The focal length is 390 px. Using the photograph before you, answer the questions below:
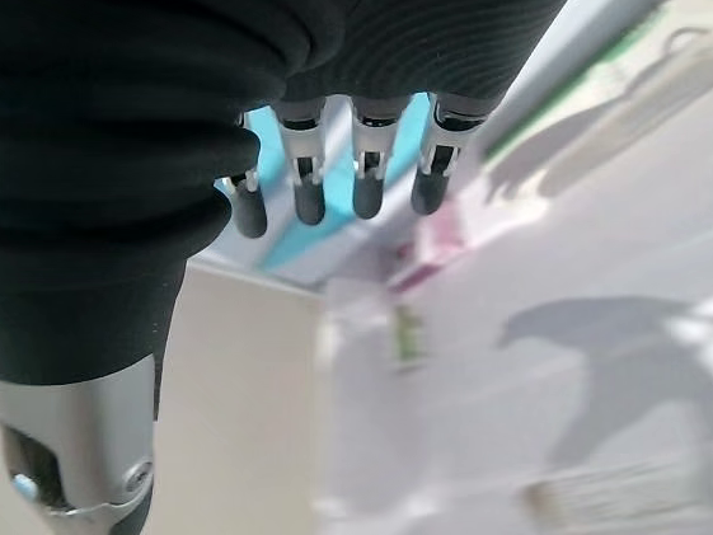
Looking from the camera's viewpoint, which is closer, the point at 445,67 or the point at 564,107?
the point at 445,67

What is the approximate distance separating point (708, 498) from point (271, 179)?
351 mm

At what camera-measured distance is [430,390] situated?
40.4 centimetres

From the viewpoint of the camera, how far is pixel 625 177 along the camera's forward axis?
12.17 inches

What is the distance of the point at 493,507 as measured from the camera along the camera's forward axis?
312 mm

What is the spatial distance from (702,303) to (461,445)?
0.694 feet

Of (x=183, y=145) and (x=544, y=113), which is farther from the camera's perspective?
(x=544, y=113)

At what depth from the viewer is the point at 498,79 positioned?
0.09 m

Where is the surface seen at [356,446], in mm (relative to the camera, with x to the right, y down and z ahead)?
(0, 174, 375)

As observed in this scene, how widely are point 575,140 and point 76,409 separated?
1.067 feet

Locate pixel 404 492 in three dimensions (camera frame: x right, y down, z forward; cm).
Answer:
(4.5, 21.4, 36.8)

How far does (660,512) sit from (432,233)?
277mm

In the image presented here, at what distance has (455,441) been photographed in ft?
1.18

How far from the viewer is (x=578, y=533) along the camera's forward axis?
260 millimetres

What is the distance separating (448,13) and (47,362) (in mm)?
82

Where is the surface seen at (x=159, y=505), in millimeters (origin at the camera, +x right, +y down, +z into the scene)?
(-256, 310, 491)

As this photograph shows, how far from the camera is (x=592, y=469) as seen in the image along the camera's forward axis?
0.27 meters

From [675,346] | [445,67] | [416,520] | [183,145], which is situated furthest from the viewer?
[416,520]

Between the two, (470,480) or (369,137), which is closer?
(369,137)

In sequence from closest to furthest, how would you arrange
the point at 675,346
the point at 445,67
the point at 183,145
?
the point at 183,145 → the point at 445,67 → the point at 675,346

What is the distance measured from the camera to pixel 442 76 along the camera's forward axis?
3.42 inches

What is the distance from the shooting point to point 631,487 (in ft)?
0.81
